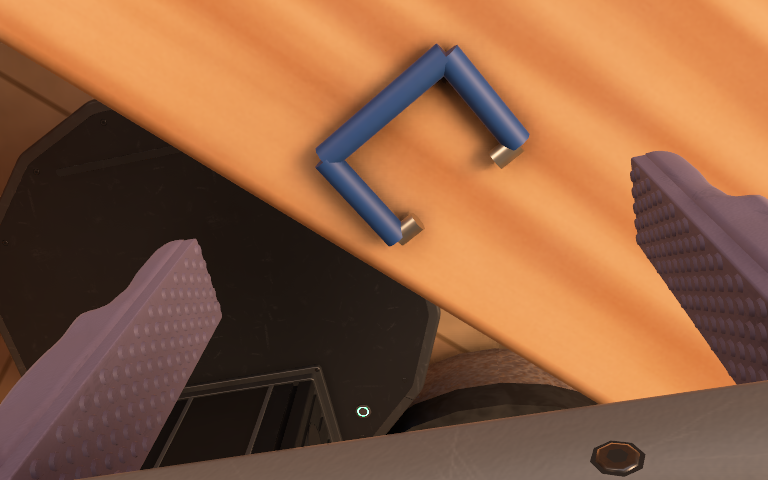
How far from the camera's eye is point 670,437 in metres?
0.067

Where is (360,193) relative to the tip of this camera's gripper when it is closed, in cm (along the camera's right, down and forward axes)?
(-1.6, -1.7, 7.3)

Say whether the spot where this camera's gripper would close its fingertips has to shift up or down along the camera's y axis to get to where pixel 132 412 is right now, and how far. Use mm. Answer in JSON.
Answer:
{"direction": "down", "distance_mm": 33}

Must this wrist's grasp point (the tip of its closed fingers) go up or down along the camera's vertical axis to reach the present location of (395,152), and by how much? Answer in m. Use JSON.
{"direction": "up", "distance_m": 0.032}

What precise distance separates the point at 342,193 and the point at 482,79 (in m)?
0.063

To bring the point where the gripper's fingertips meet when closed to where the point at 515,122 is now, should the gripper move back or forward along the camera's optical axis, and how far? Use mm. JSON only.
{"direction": "forward", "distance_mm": 61}

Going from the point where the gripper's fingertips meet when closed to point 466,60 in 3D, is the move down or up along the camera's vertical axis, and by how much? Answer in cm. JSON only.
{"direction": "up", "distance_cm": 6.0}

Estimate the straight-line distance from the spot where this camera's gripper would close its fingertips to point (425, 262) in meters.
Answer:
0.093

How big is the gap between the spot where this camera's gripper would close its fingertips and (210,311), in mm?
56

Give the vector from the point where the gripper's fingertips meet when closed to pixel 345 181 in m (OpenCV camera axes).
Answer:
(-0.022, -0.021, 0.071)

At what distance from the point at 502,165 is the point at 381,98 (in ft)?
0.159

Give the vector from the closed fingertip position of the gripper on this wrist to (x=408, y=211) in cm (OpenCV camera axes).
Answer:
(0.1, -1.1, 8.4)

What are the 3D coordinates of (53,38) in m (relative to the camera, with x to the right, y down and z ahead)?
(-0.116, -0.071, 0.252)

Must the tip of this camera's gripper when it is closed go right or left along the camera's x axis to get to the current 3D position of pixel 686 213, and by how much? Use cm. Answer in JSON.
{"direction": "right", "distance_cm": 5.0}

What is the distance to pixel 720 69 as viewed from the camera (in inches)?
9.60

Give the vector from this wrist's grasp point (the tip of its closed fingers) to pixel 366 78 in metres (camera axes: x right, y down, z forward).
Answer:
(-0.014, -0.057, 0.066)

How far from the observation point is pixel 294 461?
2.96 inches

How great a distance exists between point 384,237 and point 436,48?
7.0cm

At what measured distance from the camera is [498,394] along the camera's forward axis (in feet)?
3.345

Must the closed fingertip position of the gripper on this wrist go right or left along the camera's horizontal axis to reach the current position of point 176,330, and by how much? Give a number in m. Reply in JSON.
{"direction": "left", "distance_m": 0.056}
